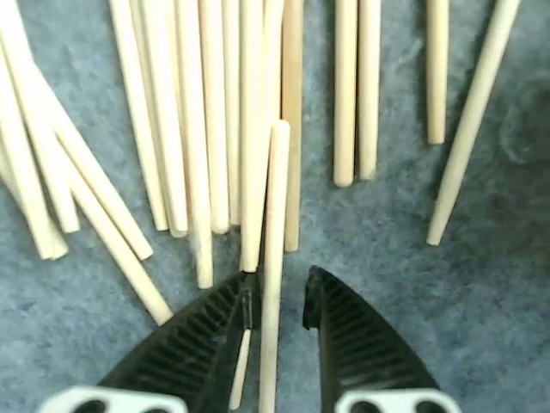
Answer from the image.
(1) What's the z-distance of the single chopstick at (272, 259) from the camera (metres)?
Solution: Around 0.120 m.
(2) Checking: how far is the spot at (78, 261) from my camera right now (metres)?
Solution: Around 0.125 m.
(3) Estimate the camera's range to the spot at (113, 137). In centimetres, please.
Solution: Around 11.6 cm.
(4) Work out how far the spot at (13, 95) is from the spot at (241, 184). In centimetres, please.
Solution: Around 6.5 cm.
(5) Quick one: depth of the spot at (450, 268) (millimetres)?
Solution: Around 129 mm.
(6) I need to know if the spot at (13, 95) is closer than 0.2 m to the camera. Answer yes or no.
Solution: Yes.
